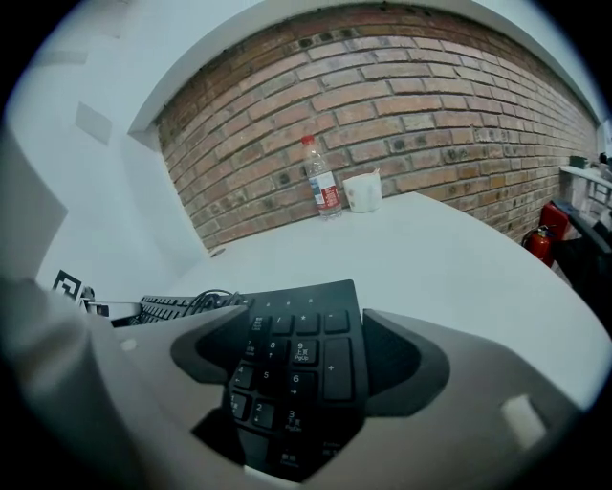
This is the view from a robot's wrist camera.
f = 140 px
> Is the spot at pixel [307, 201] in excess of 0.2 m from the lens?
yes
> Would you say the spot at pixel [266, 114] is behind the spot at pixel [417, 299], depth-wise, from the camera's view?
yes
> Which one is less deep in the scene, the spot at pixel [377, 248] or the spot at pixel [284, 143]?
the spot at pixel [377, 248]
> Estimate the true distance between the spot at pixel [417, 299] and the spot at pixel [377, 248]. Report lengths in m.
0.107 m
